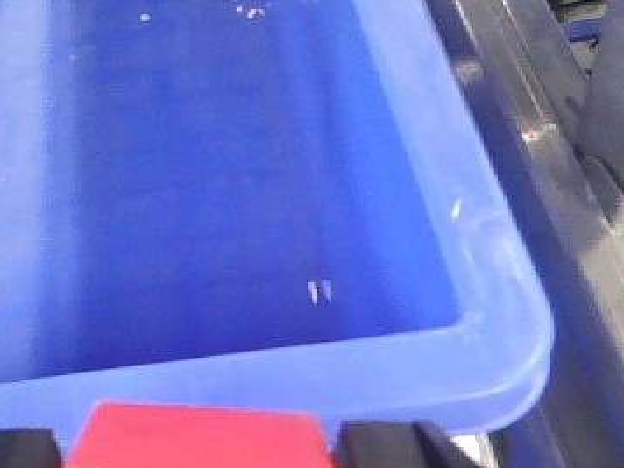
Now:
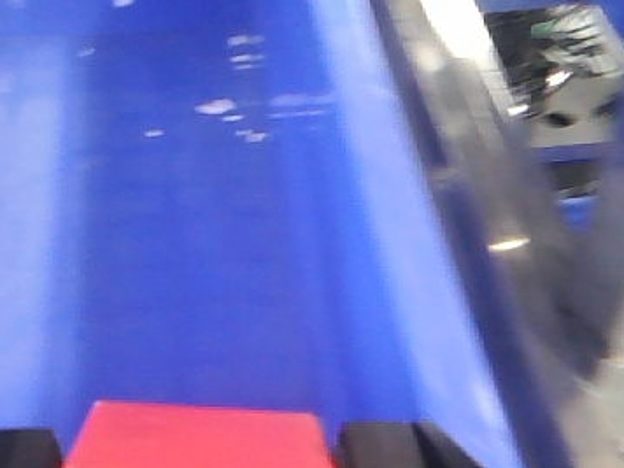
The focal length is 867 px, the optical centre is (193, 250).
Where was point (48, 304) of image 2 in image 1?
[43, 194]
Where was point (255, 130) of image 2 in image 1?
[248, 6]
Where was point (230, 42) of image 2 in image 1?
out of view
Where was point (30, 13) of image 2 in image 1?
out of view
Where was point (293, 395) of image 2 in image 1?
[299, 264]
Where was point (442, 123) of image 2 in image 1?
out of view
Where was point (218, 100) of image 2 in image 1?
out of view
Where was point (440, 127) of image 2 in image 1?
out of view
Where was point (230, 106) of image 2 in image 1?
out of view
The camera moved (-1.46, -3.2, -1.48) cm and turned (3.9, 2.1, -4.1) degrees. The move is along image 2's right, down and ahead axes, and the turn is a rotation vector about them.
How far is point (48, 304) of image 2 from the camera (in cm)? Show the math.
In image 1: (43, 194)
Lens distortion: small
With the camera's turn undone = (43, 194) rotated by (-3.9, -2.1, 4.1) degrees = (13, 241)
Disparity in y = 241 - 304 = -63 px
Pixels from centre = 241 - 250 = -9 px
Depth = (focal length · move down - pixels from centre · move ahead) / disparity = (867 · (-3.2) - (-9) · (-1.48)) / (-63) = (-2774.4 - 13.32) / (-63) = -2787.72 / (-63) = 44.2 cm
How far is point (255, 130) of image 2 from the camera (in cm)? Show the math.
In image 1: (248, 6)
Lens distortion: small
With the camera's turn undone = (248, 6) rotated by (-3.9, -2.1, 4.1) degrees = (230, 72)
Disparity in y = 72 - 130 = -58 px
Pixels from centre = 72 - 250 = -178 px
Depth = (focal length · move down - pixels from centre · move ahead) / disparity = (867 · (-3.2) - (-178) · (-1.48)) / (-58) = (-2774.4 - 263.44) / (-58) = -3037.84 / (-58) = 52.4 cm
